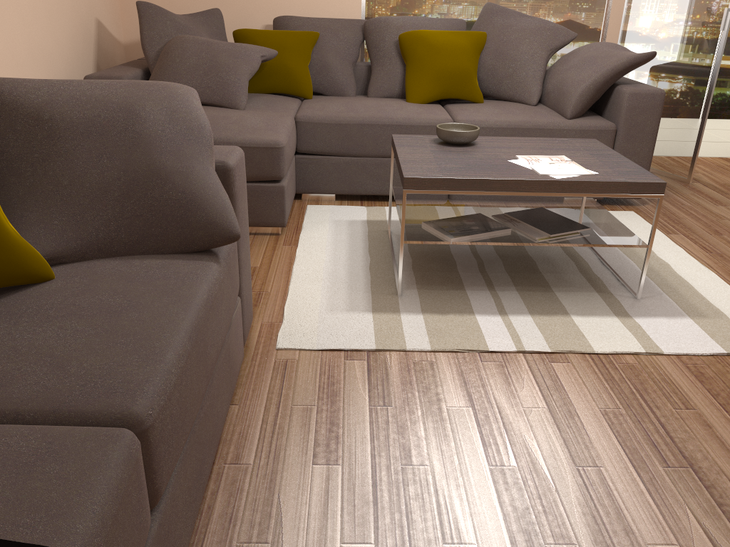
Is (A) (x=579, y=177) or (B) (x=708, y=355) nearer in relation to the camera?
(B) (x=708, y=355)

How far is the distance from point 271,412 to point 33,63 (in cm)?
278

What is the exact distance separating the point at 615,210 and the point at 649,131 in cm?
53

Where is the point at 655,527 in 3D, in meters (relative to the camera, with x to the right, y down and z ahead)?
(0.76, 0.66, 1.65)

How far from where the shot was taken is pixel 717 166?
5281 mm

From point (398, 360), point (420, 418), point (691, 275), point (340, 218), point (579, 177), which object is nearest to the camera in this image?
point (420, 418)

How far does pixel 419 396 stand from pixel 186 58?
9.08 feet

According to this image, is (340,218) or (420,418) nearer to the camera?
(420,418)

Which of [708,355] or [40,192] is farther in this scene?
[708,355]

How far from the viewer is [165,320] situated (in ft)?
4.80

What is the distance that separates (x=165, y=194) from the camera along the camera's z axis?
5.87ft

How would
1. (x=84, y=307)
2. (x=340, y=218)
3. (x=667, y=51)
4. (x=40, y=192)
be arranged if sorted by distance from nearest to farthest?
(x=84, y=307), (x=40, y=192), (x=340, y=218), (x=667, y=51)

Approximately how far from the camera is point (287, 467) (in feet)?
5.99

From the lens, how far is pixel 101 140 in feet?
5.76

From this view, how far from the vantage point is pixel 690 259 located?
3.35 m

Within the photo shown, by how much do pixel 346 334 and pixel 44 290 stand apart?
48.6 inches

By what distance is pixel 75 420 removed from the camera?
45.1 inches

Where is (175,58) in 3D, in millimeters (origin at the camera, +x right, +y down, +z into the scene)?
(-1167, -1330, 3898)

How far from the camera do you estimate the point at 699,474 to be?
1.84 meters

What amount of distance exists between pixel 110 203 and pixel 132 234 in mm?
101

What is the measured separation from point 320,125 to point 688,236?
2287 mm

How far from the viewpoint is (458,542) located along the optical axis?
1.59m

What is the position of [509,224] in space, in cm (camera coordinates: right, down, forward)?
(68, -23, 296)
